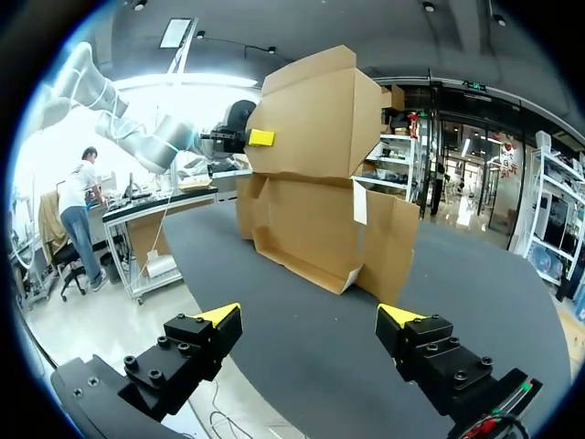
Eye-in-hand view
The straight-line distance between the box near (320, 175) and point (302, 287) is sixteen centimetres.
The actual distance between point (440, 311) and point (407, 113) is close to two hundred eighty-six centimetres.
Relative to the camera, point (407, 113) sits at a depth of two hundred five centimetres.
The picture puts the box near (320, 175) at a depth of twenty-two centimetres.
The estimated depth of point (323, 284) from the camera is twenty-seven centimetres.
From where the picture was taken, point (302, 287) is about twenty-seven centimetres away.
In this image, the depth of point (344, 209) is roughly twenty-five centimetres.
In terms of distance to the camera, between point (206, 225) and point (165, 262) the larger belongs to point (165, 262).
